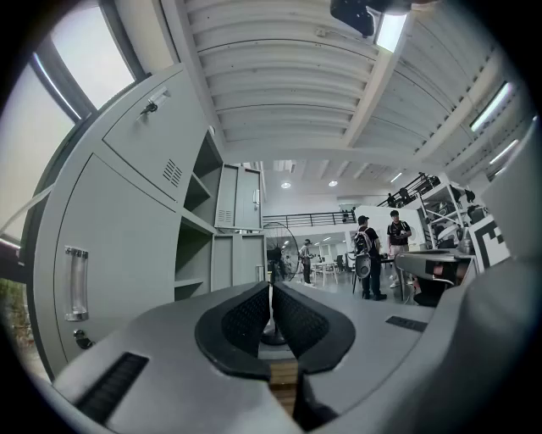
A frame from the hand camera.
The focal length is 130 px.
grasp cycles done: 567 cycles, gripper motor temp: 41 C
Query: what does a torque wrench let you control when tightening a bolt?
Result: The tightening torque
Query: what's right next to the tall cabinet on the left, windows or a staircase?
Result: Windows
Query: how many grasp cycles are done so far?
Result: 567 grasp cycles are done so far.
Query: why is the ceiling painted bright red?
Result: It isn't red, the ceiling is white or pale grey.
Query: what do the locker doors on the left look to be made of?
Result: They look like painted sheet metal.
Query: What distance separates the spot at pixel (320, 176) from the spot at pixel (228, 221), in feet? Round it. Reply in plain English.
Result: The distance of the spot at pixel (320, 176) from the spot at pixel (228, 221) is about 17 feet.
